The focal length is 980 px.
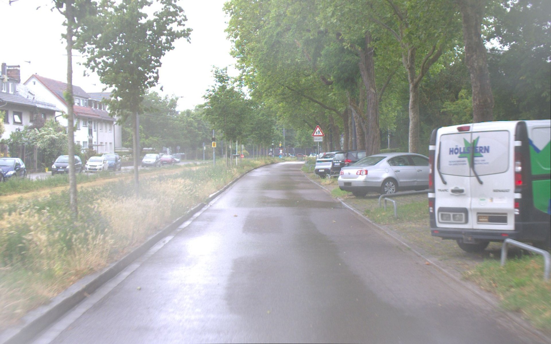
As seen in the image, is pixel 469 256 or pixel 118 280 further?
pixel 469 256

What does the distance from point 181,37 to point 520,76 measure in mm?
15907

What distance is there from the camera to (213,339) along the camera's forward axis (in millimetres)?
8183

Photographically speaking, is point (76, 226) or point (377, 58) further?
point (377, 58)

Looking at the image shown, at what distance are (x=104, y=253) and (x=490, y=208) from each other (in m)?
5.34

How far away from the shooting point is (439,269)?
44.2ft

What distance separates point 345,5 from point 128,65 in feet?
45.2

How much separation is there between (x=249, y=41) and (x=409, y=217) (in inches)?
1565

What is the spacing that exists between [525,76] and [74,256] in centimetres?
2452

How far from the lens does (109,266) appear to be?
12.1m

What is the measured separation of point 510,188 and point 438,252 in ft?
7.73

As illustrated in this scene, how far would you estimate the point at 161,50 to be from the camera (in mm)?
21926

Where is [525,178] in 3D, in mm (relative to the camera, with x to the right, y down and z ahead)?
(3384, 129, 13206)

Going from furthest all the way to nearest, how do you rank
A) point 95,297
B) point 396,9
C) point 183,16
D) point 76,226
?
point 396,9 > point 183,16 > point 76,226 > point 95,297

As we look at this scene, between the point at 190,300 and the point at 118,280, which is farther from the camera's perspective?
the point at 118,280

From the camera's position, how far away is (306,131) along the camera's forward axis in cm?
6387

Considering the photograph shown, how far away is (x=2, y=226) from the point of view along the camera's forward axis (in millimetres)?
14339

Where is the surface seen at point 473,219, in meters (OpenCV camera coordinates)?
(2.82, 0.71, 13.85)

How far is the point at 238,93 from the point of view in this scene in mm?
65366

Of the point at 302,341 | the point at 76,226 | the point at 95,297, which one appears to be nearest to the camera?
the point at 302,341

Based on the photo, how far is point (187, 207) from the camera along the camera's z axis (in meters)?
22.4

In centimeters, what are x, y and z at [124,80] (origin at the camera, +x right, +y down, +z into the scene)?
(-317, -186, 2093)

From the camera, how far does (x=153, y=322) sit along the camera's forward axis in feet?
29.4
